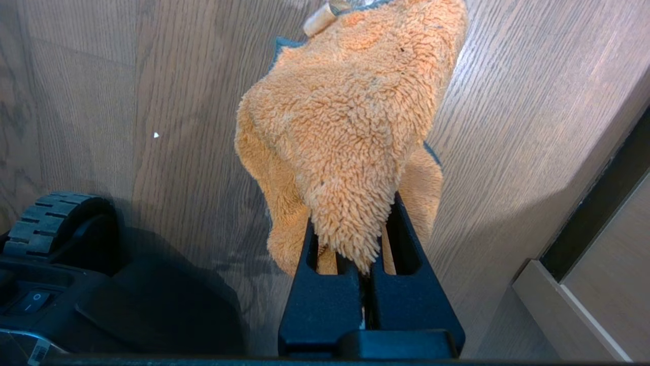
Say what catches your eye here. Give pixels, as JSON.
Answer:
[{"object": "cloth", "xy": [351, 126]}]

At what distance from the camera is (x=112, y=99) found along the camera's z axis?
0.422 metres

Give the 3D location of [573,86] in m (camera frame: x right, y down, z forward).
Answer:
(0.284, -0.114, 0.370)

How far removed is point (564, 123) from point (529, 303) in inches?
10.00

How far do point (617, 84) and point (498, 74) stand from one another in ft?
0.446

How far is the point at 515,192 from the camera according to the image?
0.433 meters

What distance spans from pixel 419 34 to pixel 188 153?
389 mm

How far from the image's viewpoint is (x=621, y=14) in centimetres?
33.8

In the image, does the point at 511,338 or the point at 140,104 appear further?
the point at 511,338

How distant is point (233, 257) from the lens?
519 mm

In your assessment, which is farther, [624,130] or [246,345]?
[246,345]

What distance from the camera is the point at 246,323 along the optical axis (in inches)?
22.74

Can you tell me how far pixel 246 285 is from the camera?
54.1 centimetres

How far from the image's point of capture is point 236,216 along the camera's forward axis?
48.4 cm

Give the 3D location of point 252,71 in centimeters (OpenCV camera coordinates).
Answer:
(-8.8, -13.5, 38.7)

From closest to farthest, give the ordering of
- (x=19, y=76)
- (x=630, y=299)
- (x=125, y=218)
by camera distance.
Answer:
(x=630, y=299) → (x=19, y=76) → (x=125, y=218)

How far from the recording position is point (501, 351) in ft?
1.858

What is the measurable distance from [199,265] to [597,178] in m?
0.587
